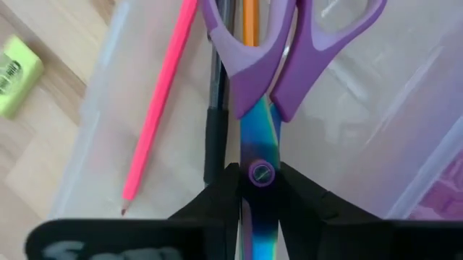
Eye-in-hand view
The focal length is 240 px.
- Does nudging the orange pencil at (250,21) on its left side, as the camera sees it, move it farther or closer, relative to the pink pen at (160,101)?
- farther
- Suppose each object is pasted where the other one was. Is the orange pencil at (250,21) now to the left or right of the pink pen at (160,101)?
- left
